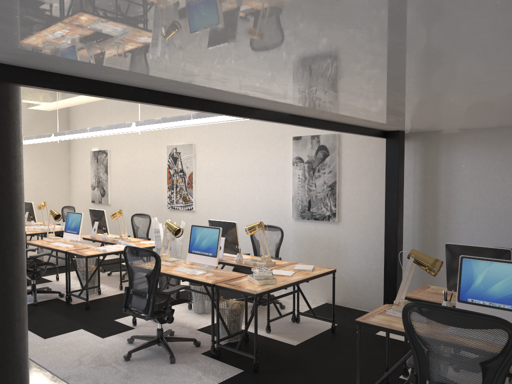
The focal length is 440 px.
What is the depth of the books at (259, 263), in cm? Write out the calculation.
Endpoints: (243, 261), (275, 264)
True span ≈ 37.5 cm
Span in the image = √((275 - 243)² + (264 - 261)²) = 32 px
Depth = focal length · true span / span in the image = 440 · 37.5 / 32 = 515.6 cm
